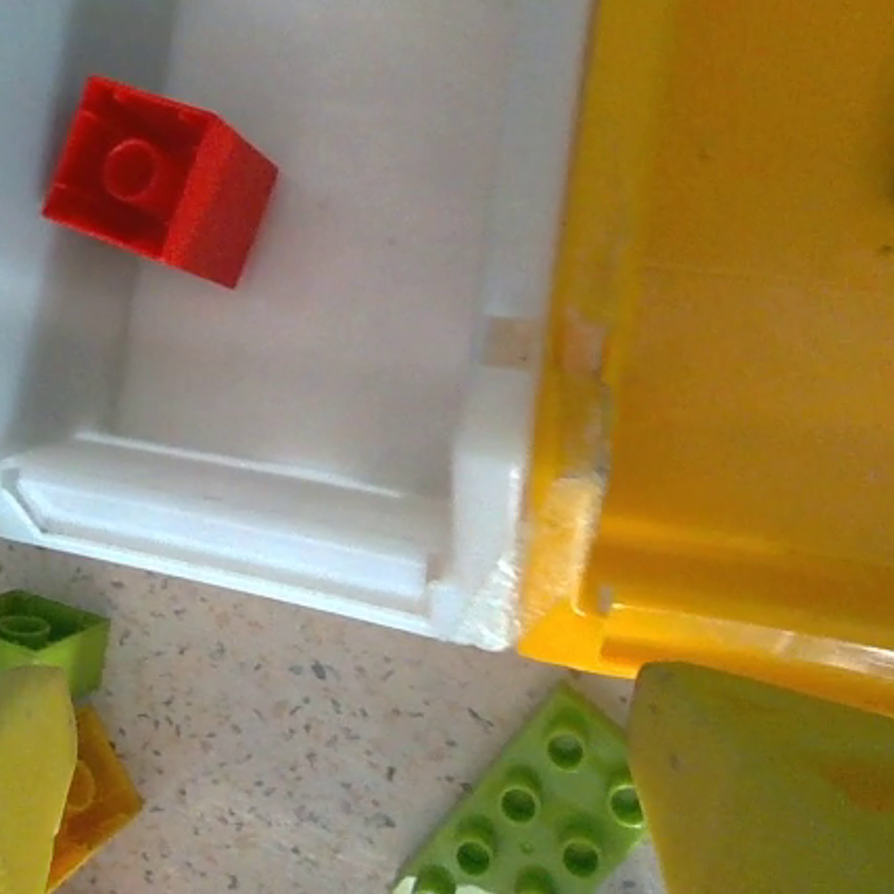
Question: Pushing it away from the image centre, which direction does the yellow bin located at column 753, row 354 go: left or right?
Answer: right

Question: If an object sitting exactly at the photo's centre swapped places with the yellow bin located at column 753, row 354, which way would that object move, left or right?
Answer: right

